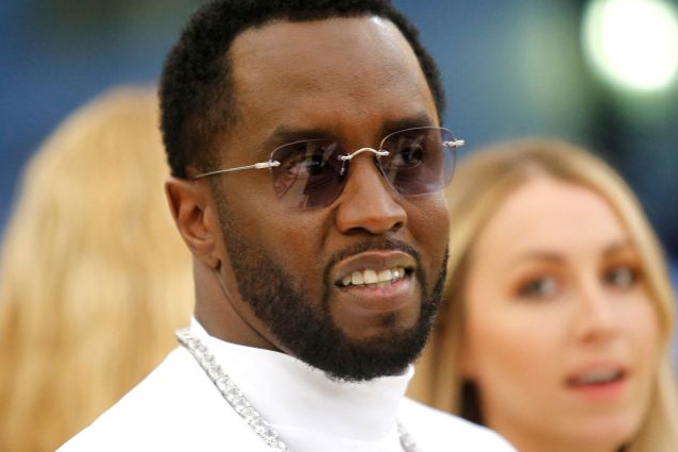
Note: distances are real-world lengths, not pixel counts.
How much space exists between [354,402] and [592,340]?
120 inches

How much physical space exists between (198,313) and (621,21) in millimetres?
10572

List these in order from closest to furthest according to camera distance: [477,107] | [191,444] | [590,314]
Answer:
[191,444] < [590,314] < [477,107]

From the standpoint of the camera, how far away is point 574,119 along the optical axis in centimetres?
1531

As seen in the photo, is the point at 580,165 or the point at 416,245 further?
the point at 580,165

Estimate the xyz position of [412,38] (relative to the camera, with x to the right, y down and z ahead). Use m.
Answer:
(0.15, -0.37, 5.09)

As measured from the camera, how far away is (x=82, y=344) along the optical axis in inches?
291

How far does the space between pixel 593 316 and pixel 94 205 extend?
1.52 m

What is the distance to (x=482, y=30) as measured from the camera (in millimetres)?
15185

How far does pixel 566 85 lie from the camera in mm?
15375

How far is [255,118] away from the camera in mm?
4542

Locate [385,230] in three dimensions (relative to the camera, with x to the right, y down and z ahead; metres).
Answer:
(0.08, 0.01, 4.48)

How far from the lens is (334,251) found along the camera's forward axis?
4.46m

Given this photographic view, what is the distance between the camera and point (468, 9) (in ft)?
49.7

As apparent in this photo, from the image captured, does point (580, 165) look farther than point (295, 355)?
Yes

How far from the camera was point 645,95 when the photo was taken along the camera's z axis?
50.8ft

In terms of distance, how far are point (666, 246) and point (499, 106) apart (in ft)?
4.65

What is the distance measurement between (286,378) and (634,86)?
1099 centimetres

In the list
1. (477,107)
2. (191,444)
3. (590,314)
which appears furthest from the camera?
(477,107)

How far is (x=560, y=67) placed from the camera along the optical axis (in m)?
15.4

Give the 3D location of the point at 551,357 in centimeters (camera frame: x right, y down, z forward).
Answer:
(63, 39, 763)

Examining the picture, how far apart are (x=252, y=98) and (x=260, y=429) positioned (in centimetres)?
59

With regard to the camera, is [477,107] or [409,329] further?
[477,107]
